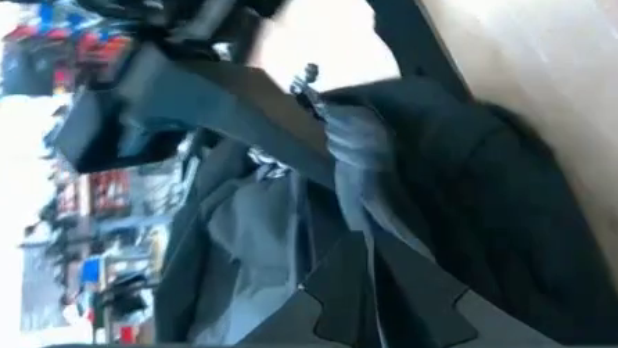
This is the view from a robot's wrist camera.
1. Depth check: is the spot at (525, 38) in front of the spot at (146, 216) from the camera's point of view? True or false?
True.
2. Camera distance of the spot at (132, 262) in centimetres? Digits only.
363
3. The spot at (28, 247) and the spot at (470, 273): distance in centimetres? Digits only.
397
